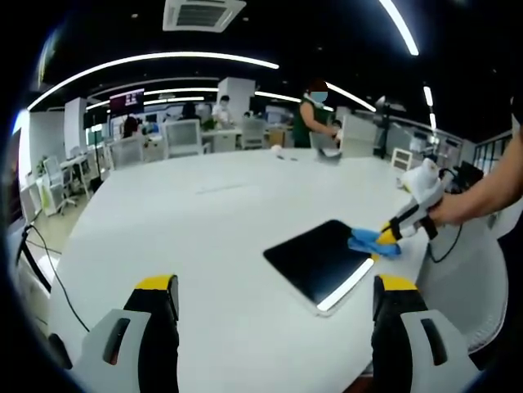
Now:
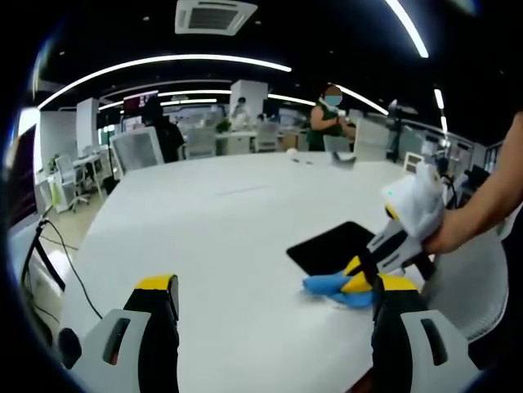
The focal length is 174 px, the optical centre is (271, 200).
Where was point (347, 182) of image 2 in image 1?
[333, 179]
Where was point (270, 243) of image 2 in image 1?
[252, 242]
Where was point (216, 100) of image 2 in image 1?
[203, 98]
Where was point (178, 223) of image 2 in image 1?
[162, 224]
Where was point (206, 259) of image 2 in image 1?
[189, 260]
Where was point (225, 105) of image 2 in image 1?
[212, 103]
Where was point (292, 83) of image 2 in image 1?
[280, 80]
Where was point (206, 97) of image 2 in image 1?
[193, 94]
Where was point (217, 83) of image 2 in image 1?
[205, 81]
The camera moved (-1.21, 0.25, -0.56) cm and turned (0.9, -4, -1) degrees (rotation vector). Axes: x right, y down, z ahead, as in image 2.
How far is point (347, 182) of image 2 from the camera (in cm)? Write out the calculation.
Match in image 1: (333, 179)
Lens distortion: too large to triangulate
Depth by eye ≈ 75.0 cm
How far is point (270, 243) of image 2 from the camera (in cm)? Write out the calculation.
Match in image 1: (252, 242)
Lens distortion: small
Without the rotation = (252, 242) rotated by (-0.9, 4, 1) degrees = (263, 244)
Parallax in x = 263 - 270 = -7 px, too small to triangulate
Depth by eye ≈ 34.7 cm
